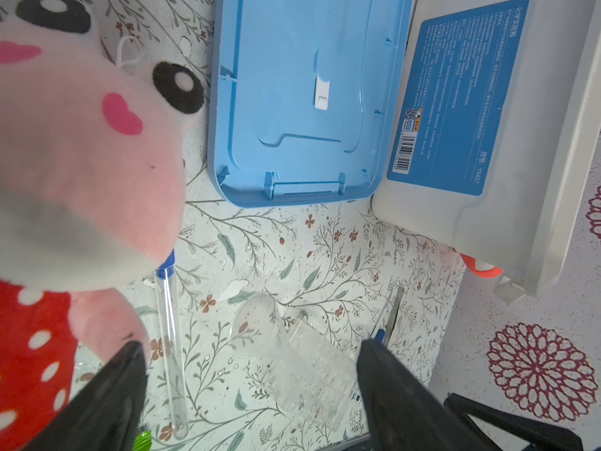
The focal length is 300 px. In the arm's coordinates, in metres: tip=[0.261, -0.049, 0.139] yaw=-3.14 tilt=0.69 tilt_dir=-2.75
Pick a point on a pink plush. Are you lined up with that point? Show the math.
Pink plush: at (29, 153)
Going straight down, the gripper lands at: (126, 230)
Gap right in the picture: about -0.047 m
Gap up in the picture: about 0.059 m
Picture right, in the arm's axes = (cos(yaw), sin(yaw)) = (cos(-3.14), sin(-3.14)) = (-1.000, -0.002)
Picture up, in the arm's axes = (-sin(yaw), cos(yaw)) = (0.002, -1.000)
Move = gap right * picture right + gap up * picture up = -0.047 * (-1.000, -0.002) + 0.059 * (0.002, -1.000) = (0.047, -0.059) m
Goal = tip + move = (0.261, -0.049) + (0.047, -0.059) = (0.308, -0.108) m
Distance to move = sqrt(0.047^2 + (-0.059)^2) = 0.075 m
Lined up (within 0.02 m)? 0.075 >= 0.02, so no
